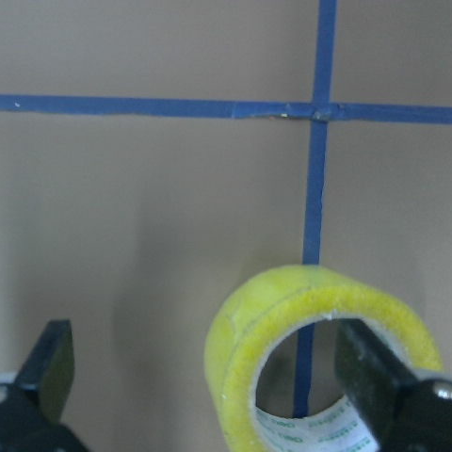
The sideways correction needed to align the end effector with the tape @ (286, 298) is 4cm to the right.
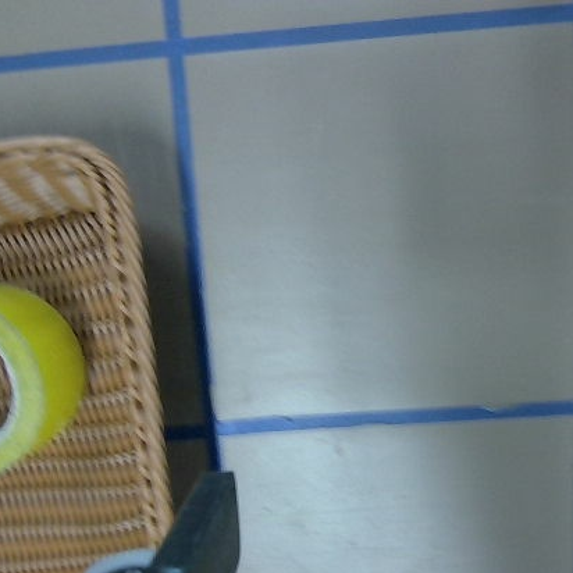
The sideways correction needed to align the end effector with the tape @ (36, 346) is 21cm to the left.
